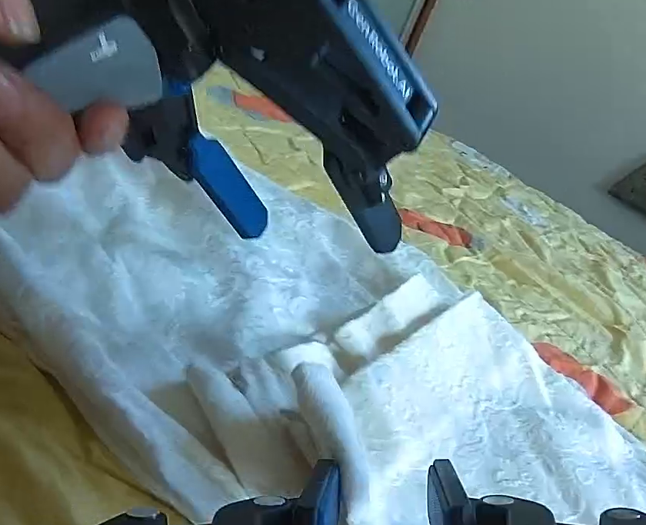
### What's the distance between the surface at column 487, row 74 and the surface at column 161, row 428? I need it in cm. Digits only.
158.9

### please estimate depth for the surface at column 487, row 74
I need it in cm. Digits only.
155.3

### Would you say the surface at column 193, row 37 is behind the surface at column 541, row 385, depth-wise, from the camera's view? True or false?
false

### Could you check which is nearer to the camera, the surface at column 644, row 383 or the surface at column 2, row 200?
surface at column 2, row 200

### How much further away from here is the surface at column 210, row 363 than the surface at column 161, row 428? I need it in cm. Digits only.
4.1

